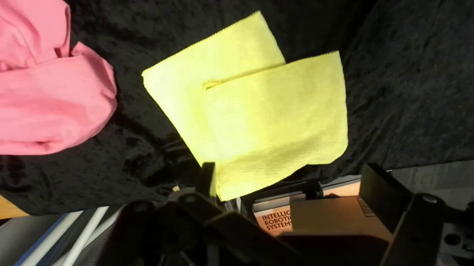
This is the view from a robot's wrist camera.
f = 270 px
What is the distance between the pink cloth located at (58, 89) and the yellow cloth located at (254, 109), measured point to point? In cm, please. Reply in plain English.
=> Taking depth into account, the pink cloth located at (58, 89) and the yellow cloth located at (254, 109) are 22.1 cm apart.
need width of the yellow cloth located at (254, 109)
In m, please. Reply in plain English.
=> From the image, the width of the yellow cloth located at (254, 109) is estimated at 0.203 m.
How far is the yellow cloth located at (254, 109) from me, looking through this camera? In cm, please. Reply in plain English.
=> The estimated depth of the yellow cloth located at (254, 109) from the camera is 31.5 cm.
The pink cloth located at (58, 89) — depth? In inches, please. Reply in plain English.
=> The depth of the pink cloth located at (58, 89) is 12.0 in.
